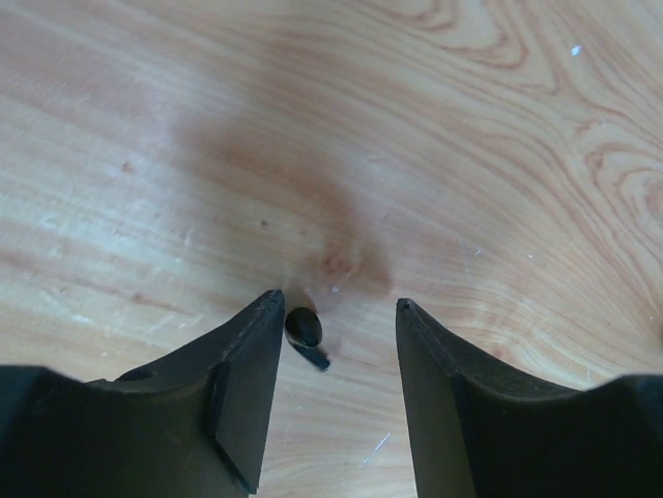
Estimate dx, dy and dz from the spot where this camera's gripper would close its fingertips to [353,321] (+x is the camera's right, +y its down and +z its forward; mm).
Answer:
(7, 9, 14)

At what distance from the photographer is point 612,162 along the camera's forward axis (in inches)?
6.31

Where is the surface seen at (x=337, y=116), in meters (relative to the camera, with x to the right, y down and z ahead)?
(0.000, -0.044, 0.131)

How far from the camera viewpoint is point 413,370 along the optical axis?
0.346ft

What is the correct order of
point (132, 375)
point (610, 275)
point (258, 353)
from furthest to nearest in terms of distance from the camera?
point (610, 275)
point (258, 353)
point (132, 375)

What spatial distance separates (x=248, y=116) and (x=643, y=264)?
186 mm

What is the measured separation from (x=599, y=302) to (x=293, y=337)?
14.5cm

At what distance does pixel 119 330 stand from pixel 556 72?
18.0 cm

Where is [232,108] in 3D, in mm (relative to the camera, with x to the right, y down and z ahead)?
(-32, -44, 123)

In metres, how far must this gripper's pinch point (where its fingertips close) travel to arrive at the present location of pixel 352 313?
0.015

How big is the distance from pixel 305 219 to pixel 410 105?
52 mm

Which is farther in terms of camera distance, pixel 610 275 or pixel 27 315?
pixel 610 275

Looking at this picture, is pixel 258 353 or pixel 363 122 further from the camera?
pixel 363 122

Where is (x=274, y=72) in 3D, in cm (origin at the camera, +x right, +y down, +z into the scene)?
(-1.9, -5.5, 12.2)

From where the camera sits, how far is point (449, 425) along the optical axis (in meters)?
0.071

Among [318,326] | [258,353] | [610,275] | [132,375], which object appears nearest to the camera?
[132,375]

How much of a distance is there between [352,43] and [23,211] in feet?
0.370

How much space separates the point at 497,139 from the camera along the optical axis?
0.146 metres

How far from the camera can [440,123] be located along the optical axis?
0.139 metres

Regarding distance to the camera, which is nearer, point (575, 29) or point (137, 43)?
point (137, 43)

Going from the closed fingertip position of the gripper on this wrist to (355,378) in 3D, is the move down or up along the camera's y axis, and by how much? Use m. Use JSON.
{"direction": "down", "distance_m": 0.036}

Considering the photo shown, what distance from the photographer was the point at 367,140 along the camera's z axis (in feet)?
0.446

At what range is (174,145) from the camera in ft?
0.407

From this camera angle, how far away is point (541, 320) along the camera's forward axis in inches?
7.29

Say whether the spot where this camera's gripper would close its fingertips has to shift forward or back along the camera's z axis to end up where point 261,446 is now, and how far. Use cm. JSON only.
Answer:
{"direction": "back", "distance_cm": 3.0}

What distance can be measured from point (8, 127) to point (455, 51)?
0.136 m

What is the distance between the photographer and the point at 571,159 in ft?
0.510
